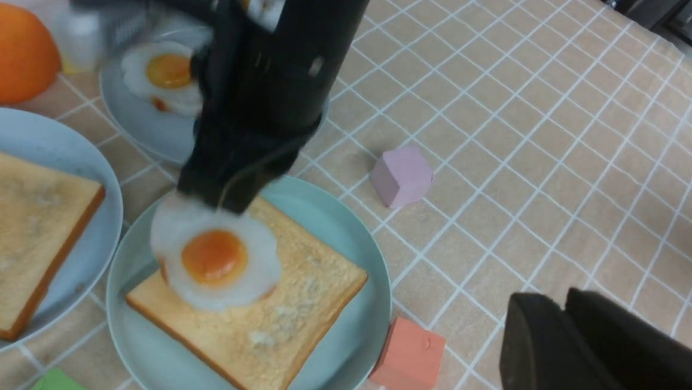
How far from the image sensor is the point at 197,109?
0.453 m

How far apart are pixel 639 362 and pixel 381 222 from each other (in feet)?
1.154

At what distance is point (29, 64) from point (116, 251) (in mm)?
164

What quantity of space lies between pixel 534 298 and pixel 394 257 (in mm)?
314

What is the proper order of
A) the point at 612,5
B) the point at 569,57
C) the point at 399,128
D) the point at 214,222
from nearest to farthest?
the point at 214,222
the point at 399,128
the point at 569,57
the point at 612,5

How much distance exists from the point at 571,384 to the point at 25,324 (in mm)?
332

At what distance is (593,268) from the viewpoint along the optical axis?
470 mm

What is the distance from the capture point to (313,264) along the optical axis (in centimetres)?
38.2

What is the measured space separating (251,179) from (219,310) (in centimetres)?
11.0

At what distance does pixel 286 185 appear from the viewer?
41.9cm

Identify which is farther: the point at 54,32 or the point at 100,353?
the point at 54,32

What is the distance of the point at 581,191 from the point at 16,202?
47.2cm

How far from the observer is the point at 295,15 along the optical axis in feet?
0.725

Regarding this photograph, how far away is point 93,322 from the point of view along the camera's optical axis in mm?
341

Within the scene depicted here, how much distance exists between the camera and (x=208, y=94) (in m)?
0.260

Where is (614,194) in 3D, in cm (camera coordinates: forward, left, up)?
(53.3, -26.4, 0.1)

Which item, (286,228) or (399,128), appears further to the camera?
(399,128)

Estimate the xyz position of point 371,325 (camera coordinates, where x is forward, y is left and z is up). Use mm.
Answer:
(378, -18, -91)

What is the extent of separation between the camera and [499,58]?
623mm

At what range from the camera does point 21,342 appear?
323 millimetres

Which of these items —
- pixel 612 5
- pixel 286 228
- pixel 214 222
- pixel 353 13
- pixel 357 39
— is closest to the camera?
pixel 353 13

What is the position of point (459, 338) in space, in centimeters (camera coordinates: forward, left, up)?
(39.7, -8.4, -10.5)

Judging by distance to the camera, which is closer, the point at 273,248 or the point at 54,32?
the point at 273,248
